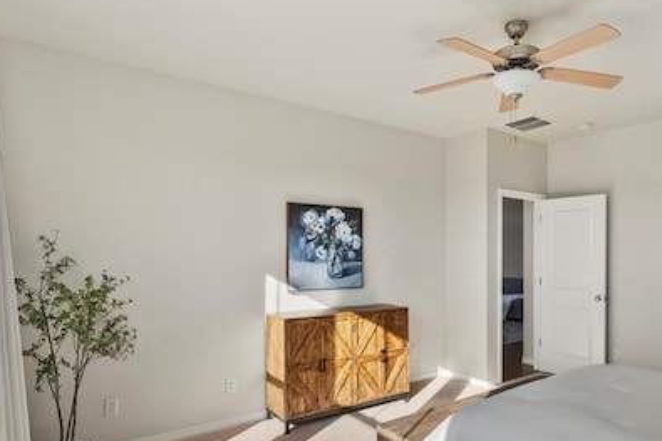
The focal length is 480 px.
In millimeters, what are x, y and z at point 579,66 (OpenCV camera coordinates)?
(1723, -1068, 3149)

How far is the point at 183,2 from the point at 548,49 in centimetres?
190

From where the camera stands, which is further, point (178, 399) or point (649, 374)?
point (178, 399)

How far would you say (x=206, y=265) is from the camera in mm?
3864

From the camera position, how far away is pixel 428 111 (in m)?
4.32

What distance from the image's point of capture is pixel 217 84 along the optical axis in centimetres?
398

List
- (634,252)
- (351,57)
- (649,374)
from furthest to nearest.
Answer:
(634,252), (351,57), (649,374)

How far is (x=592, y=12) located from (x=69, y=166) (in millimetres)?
3338

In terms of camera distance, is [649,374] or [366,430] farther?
[366,430]

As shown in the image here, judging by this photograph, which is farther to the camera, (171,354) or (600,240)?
(600,240)

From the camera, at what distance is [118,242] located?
358cm

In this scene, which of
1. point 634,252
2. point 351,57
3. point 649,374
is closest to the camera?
point 649,374

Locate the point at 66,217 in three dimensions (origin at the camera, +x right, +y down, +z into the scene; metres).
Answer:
(-1.68, 0.00, 3.45)

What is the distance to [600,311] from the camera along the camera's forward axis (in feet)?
14.9

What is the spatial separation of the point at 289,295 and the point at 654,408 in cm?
290

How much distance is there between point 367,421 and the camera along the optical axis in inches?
148

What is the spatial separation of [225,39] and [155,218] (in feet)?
4.51

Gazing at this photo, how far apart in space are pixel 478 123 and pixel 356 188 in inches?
54.3

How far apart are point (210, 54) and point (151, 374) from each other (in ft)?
7.39

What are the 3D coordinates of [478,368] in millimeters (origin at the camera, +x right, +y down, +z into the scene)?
(1528, 1523, 4653)

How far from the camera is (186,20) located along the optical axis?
9.71 feet

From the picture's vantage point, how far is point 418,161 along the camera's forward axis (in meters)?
5.06

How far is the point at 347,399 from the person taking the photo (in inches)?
155
